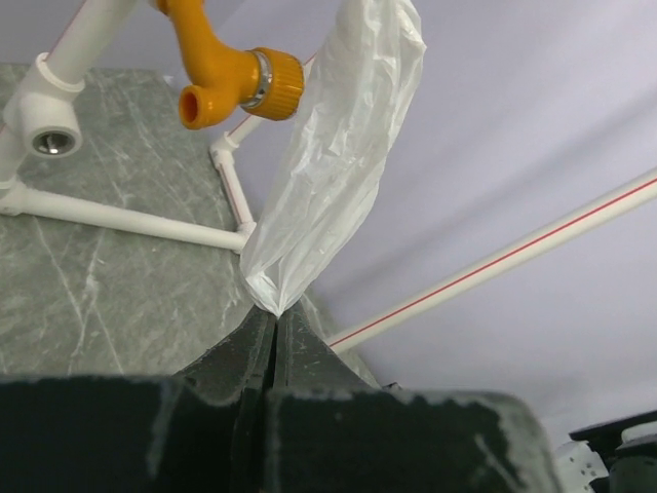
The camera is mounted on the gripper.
**Question:** Estimate the real-world distance between point (x=617, y=80) and the bag at (x=333, y=154). (in inches)
**Answer:** 25.3 inches

**Question:** Say the depth of the bag at (x=333, y=154). (in inches)
**Answer:** 5.0 inches

**Question:** Point (x=178, y=279) or point (x=557, y=202): which one is farther away from the camera?
**Answer:** point (x=557, y=202)

**Question:** Tell me how far into the scene point (x=602, y=451) sits, measured from the camera. (in inches)
**Answer:** 23.5 inches

**Question:** distance camera point (x=617, y=80)
(in inches)
**Answer:** 23.9 inches

**Question:** Range to point (x=3, y=220)? (in inches)
**Answer:** 15.5 inches

